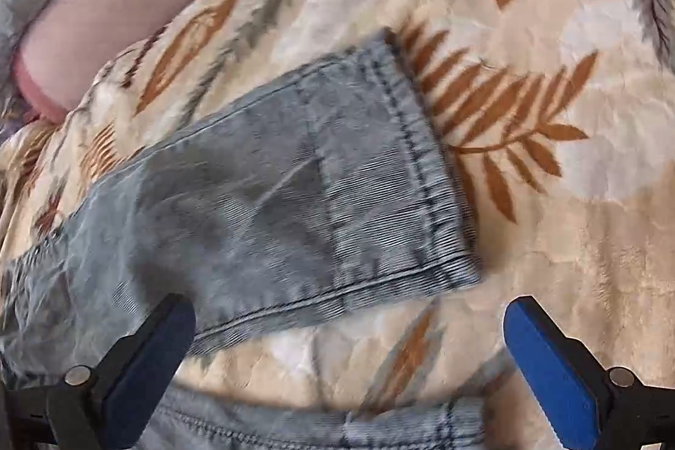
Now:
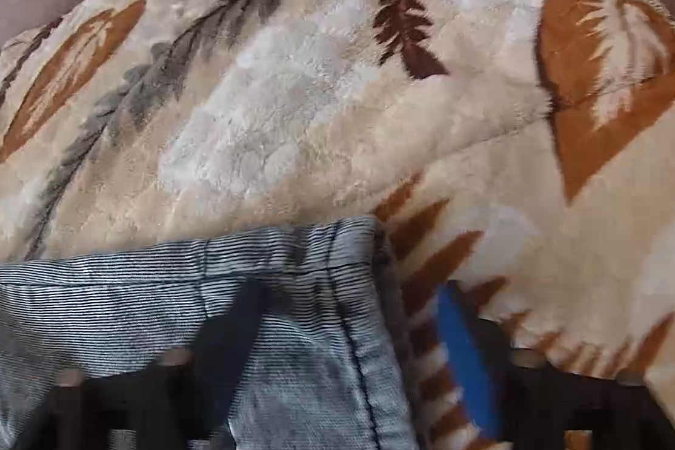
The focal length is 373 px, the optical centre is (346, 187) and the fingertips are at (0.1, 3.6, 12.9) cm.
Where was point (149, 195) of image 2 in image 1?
[265, 70]
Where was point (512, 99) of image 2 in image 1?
out of view
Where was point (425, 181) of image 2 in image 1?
[413, 16]
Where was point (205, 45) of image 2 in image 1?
out of view
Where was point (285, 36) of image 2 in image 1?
out of view
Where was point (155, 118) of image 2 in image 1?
[262, 40]
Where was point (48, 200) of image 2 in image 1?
[190, 107]
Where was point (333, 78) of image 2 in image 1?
out of view
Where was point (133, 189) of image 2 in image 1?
[254, 72]
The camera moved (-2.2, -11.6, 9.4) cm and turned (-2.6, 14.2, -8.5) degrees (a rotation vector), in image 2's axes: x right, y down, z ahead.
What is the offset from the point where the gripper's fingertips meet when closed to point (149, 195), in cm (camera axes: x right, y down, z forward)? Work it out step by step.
In image 1: (265, 70)
Lens distortion: noticeable, but triangulation still works here
With the camera's turn undone = (265, 70) rotated by (2.6, -14.2, 8.5) degrees = (181, 21)
Disparity in y = 21 - 195 = -174 px
Pixels from centre = 21 - 187 = -166 px
Depth = (focal length × move down - pixels from centre × move ahead) / disparity = (373 × (-11.6) - (-166) × 9.4) / (-174) = (-4326.8 - (-1560.4)) / (-174) = -2766.4 / (-174) = 15.9 cm
Right of the camera ≈ -9.3 cm
Down from the camera ≈ 0.4 cm
Offset = (right, down, depth) - fingertips = (-9.3, 0.4, 15.9) - (0.1, 3.6, 12.9) = (-9.4, -3.2, 3.0) cm
If I closed now, would that point be between the fingertips? no
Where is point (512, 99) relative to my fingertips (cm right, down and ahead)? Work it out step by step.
In image 1: out of view, so can't triangulate
Depth ≈ 14.1 cm
Right of the camera ≈ 6.9 cm
Down from the camera ≈ -3.7 cm
Offset = (right, down, depth) - fingertips = (6.9, -3.7, 14.1) - (0.1, 3.6, 12.9) = (6.8, -7.3, 1.2) cm
If I closed now, would that point be between the fingertips? no
